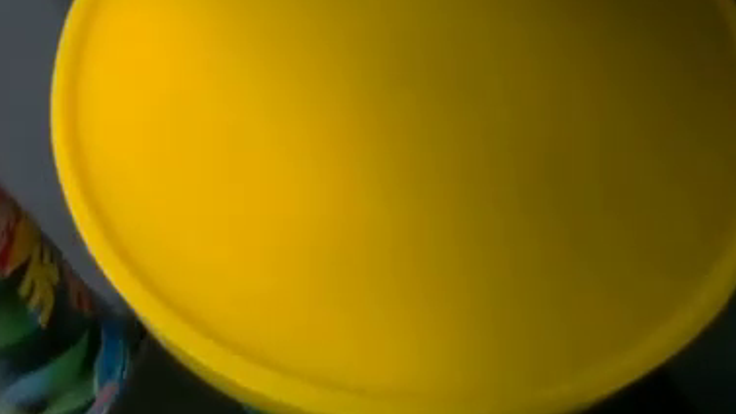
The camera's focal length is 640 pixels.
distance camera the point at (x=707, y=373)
29.6 cm

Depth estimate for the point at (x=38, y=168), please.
33.7 cm

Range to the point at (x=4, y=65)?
37.5 cm

